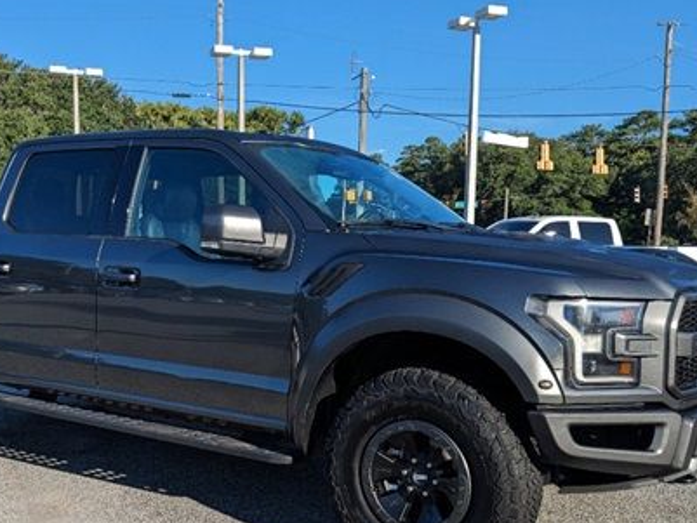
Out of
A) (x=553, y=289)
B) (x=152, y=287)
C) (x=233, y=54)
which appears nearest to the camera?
(x=553, y=289)

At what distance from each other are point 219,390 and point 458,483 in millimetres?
1243

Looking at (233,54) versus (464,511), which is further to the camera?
(233,54)

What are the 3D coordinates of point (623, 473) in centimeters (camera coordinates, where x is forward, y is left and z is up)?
(373, -107, -83)

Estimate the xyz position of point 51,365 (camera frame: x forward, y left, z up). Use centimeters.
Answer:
(509, 164, -57)

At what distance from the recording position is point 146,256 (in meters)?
4.72

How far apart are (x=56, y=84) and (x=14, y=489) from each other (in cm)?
5606

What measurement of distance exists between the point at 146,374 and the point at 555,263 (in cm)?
210

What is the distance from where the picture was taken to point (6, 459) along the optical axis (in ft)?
19.1

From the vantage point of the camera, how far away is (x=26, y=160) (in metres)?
5.62

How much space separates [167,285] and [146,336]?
0.30 meters

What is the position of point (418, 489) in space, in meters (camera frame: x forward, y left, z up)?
(3.98, -0.29, -0.96)

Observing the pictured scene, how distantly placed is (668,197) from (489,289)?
65663 mm

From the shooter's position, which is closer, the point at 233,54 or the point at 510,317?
the point at 510,317

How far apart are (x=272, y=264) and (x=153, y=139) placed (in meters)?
1.20

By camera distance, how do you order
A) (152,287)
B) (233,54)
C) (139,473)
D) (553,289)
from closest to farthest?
(553,289) → (152,287) → (139,473) → (233,54)

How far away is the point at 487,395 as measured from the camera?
403 cm

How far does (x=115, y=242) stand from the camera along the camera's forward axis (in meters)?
4.88

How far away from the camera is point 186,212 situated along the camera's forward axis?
479cm

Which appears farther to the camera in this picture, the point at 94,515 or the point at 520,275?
the point at 94,515

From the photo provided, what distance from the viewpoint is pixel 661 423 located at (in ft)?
12.0

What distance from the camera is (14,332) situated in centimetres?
521

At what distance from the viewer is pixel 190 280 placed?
4.51 m
